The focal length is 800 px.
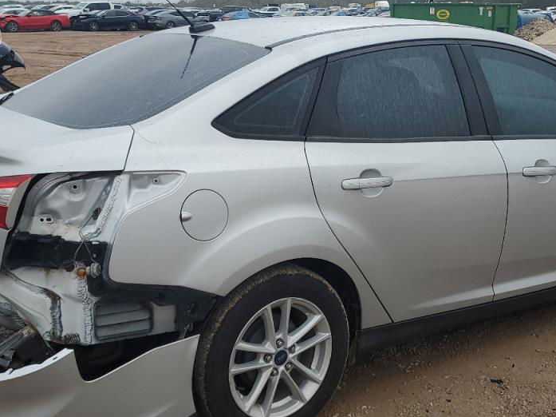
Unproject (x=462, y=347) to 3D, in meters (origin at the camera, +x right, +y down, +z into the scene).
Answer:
(0.95, 0.72, 4.06)

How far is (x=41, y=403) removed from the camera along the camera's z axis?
100 inches

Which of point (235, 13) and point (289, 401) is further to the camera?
point (235, 13)

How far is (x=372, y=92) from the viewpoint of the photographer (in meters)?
3.39

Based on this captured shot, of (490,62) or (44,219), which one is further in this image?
(490,62)

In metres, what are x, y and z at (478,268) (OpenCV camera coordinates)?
(0.92, 0.27, 3.62)

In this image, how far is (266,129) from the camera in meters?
3.07

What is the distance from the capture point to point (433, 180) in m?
3.38

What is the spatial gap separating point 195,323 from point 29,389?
584mm

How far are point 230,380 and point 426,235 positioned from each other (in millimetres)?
1070

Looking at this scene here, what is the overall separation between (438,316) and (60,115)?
1845mm

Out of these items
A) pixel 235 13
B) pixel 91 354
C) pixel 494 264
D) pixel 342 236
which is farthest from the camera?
pixel 235 13

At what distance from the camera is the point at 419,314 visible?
349 cm

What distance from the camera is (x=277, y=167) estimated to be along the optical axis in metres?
2.99

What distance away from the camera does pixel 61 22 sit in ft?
138

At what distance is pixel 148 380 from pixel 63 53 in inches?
867

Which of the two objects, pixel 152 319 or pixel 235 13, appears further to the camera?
pixel 235 13

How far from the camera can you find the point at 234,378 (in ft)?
9.93

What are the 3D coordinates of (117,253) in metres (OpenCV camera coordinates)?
(-0.52, 0.15, 2.61)

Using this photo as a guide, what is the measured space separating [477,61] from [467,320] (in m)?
1.22

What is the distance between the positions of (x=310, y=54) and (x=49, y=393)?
5.43 ft

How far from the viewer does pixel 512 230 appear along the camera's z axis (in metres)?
3.68

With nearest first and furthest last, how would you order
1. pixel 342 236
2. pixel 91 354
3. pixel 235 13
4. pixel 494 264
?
pixel 91 354 < pixel 342 236 < pixel 494 264 < pixel 235 13
